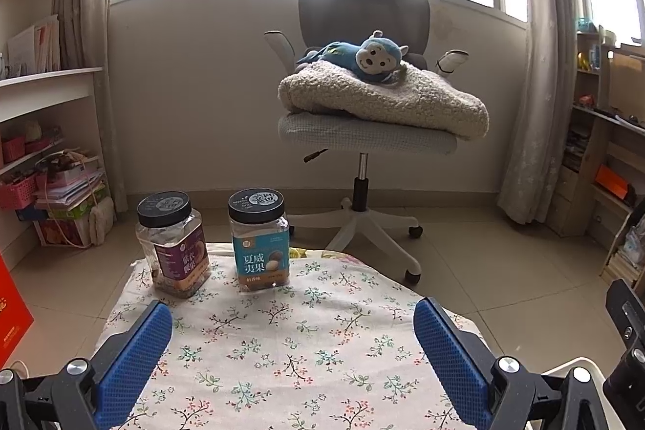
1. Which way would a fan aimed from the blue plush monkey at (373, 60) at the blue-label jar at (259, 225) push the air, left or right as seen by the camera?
Left.
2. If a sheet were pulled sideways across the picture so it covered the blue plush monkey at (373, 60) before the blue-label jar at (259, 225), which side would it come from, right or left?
Right.
